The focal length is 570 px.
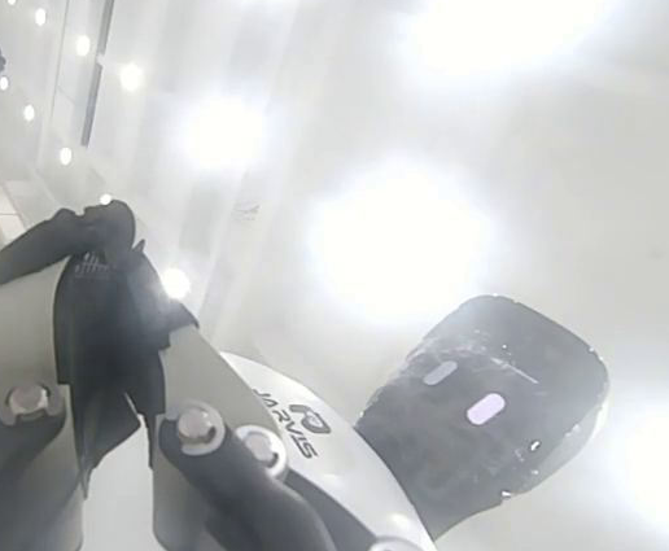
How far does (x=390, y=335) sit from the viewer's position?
14.508 ft

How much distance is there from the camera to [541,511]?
382.3 cm

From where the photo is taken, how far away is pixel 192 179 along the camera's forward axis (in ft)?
17.31

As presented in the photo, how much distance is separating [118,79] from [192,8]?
1180mm

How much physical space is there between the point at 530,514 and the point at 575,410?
3.53 meters

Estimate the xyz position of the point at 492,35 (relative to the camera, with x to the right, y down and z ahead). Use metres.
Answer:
(0.817, -1.419, 3.978)

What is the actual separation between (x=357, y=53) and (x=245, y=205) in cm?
144.6

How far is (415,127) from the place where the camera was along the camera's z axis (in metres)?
4.26

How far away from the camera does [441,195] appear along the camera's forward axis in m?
4.18

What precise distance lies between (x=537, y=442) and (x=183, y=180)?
5.11 m

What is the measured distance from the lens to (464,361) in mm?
656

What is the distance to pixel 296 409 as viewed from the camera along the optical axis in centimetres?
47.6

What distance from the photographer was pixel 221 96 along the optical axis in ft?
16.45

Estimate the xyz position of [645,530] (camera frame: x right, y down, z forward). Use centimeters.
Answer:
(138.9, 126.3, 356.5)

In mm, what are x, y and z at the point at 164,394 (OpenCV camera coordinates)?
(-29, 21, 96)

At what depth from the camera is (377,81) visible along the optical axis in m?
4.37
